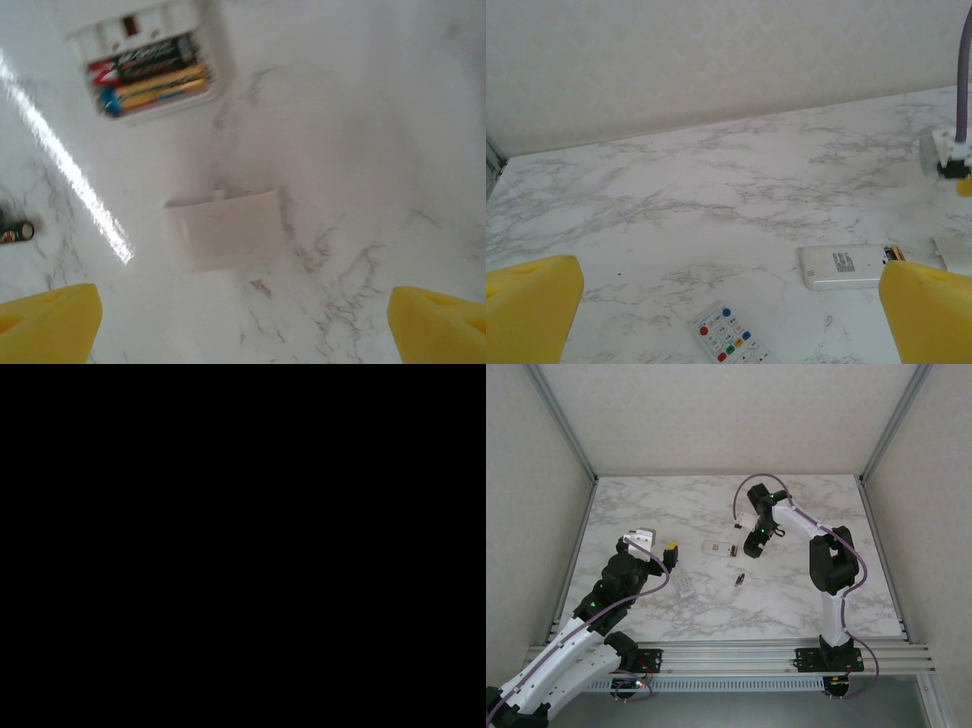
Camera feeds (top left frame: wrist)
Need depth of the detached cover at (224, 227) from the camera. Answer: 14.8 cm
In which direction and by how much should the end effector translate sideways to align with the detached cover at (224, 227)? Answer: Left 1.0 cm
